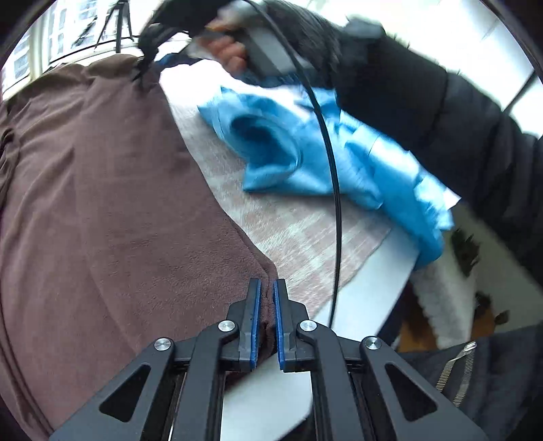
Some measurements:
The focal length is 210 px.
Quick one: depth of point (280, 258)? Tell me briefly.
The image puts point (280, 258) at a depth of 0.189 meters.
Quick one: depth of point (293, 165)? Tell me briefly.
The image puts point (293, 165) at a depth of 0.203 meters.
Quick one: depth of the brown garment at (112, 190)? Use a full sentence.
The image puts the brown garment at (112, 190) at a depth of 0.143 meters.
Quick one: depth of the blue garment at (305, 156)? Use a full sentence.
The image puts the blue garment at (305, 156) at a depth of 0.217 meters.
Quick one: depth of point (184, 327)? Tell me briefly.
The image puts point (184, 327) at a depth of 0.116 meters.
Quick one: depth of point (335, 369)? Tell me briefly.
The image puts point (335, 369) at a depth of 0.050 meters.
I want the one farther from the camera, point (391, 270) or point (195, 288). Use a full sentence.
Of the pair point (391, 270) and point (195, 288), the one farther out is point (391, 270).
